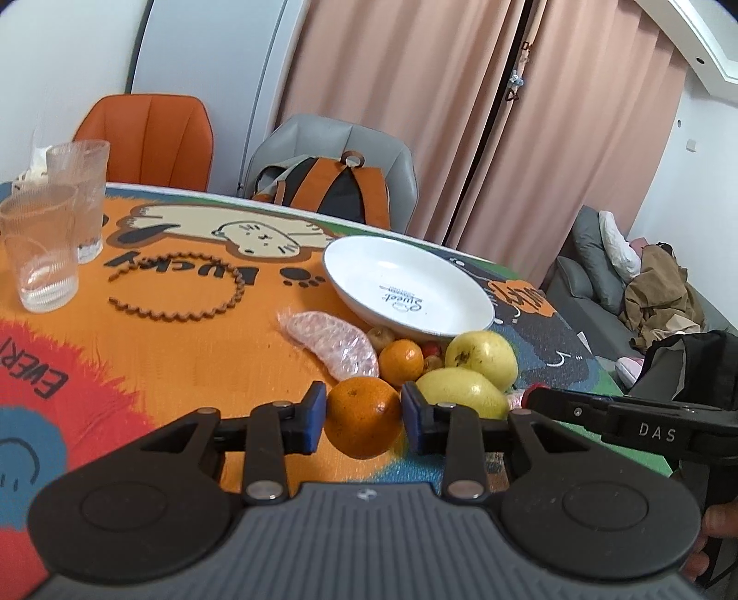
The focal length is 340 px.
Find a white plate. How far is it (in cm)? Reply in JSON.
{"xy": [398, 286], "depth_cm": 43.0}
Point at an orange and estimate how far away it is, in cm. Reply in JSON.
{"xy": [362, 426], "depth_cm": 12.6}
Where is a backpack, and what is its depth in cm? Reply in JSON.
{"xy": [349, 190], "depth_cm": 82.8}
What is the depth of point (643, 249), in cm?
174.8
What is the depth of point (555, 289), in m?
1.970
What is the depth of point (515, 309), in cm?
50.3
